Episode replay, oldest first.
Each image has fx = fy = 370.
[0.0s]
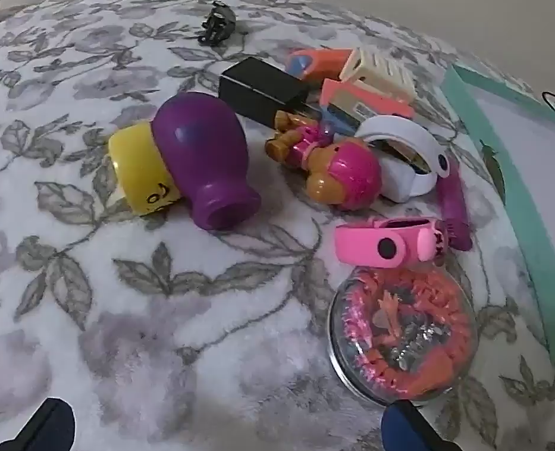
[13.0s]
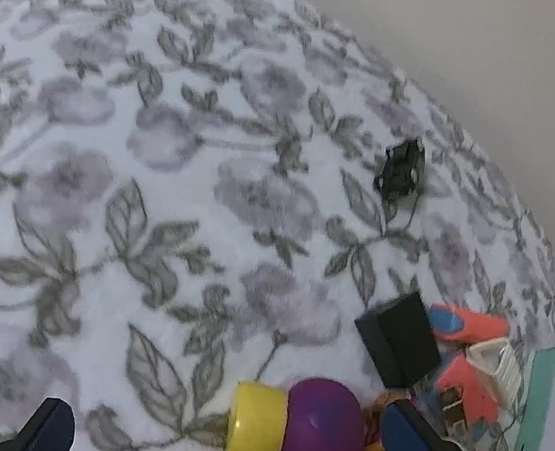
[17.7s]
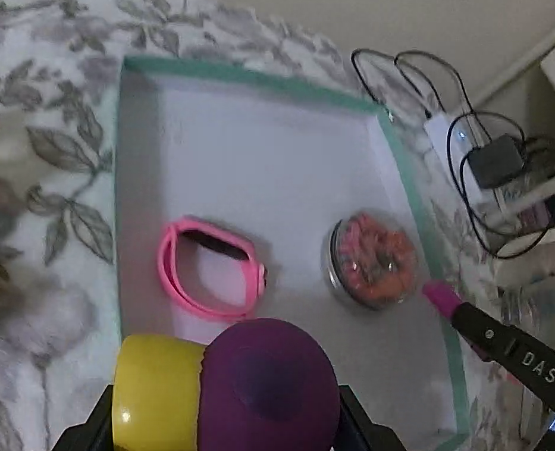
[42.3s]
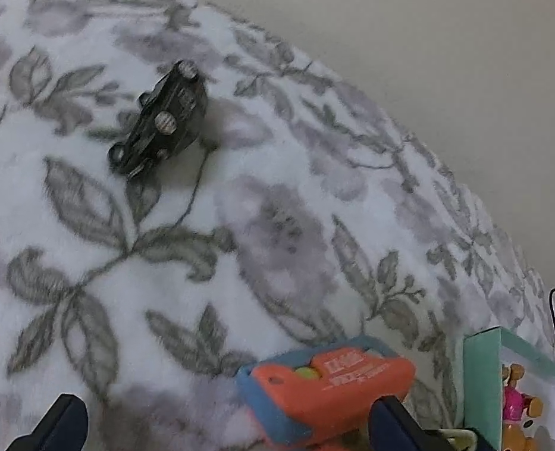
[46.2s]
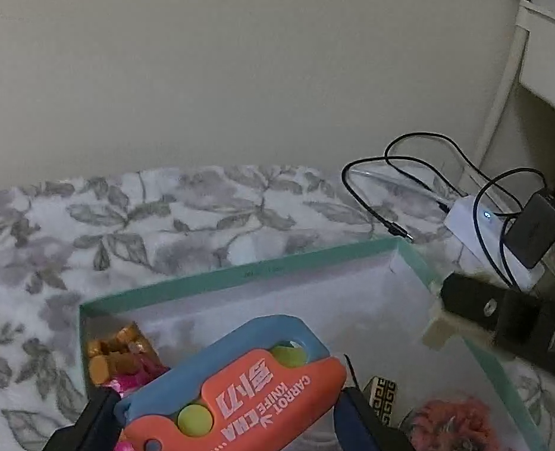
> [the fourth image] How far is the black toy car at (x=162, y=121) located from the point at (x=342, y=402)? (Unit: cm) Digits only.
12.9
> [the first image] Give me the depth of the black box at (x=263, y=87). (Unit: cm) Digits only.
23.1
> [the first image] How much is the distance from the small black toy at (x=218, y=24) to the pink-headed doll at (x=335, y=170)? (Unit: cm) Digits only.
21.3
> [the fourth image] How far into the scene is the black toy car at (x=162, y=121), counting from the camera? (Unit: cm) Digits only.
14.0
